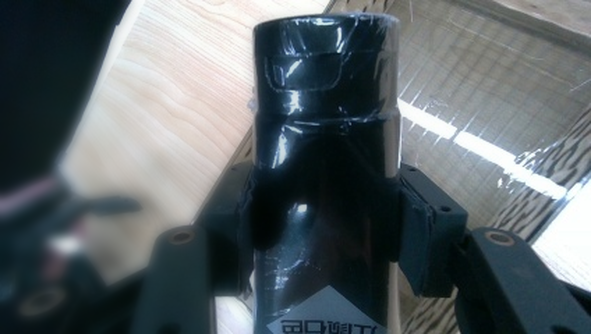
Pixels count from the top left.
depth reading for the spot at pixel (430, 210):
7 centimetres
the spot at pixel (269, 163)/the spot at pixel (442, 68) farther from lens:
The spot at pixel (442, 68)
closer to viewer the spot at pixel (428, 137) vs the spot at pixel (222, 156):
The spot at pixel (428, 137)
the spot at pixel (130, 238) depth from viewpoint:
34 centimetres
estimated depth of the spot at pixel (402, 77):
23 centimetres
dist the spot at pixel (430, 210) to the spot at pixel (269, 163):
4 centimetres
